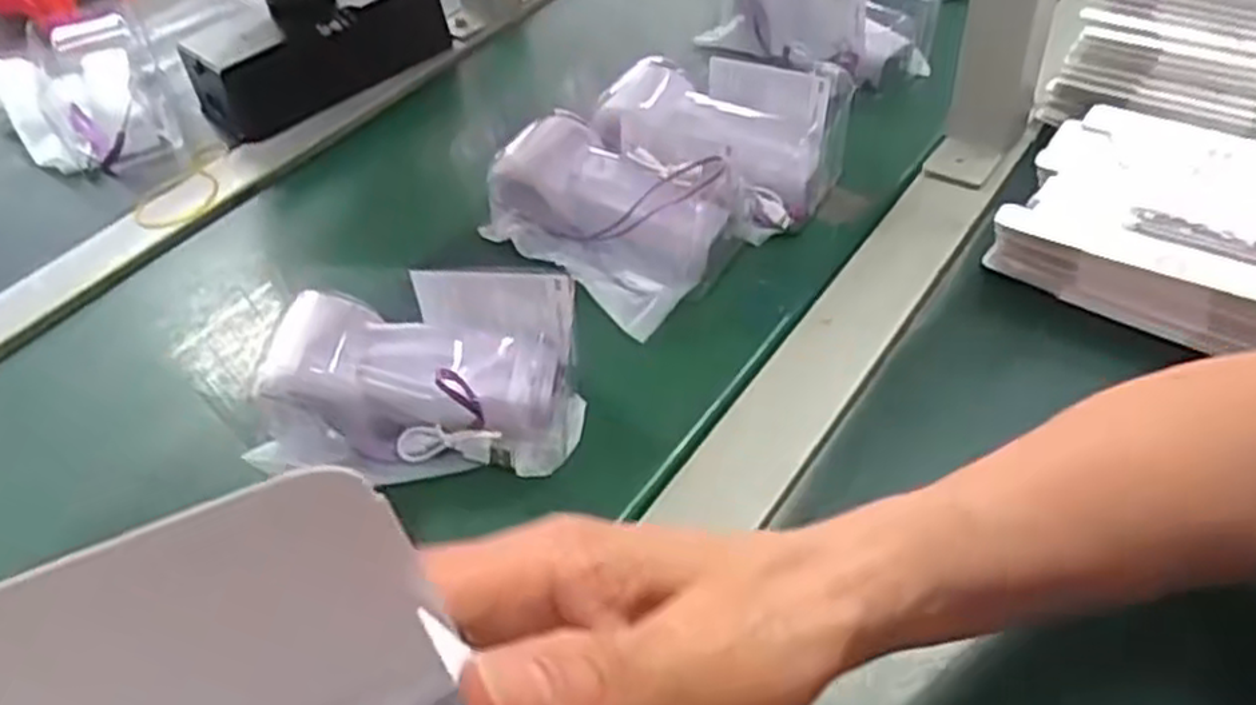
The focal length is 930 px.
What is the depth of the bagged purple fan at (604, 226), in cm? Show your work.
Endpoints: (505, 146), (702, 278)
Physical size ≈ 14.6 cm
Apparent size = sqrt((702 - 505)^2 + (278 - 146)^2) = 237 px
Depth = focal length * physical size / apparent size = 930 * 14.6 / 237 = 57.3 cm
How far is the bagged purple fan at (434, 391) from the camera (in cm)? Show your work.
Endpoints: (252, 386), (572, 369)
Physical size ≈ 16.6 cm
Apparent size = sqrt((572 - 252)^2 + (386 - 369)^2) = 320 px
Depth = focal length * physical size / apparent size = 930 * 16.6 / 320 = 48.2 cm
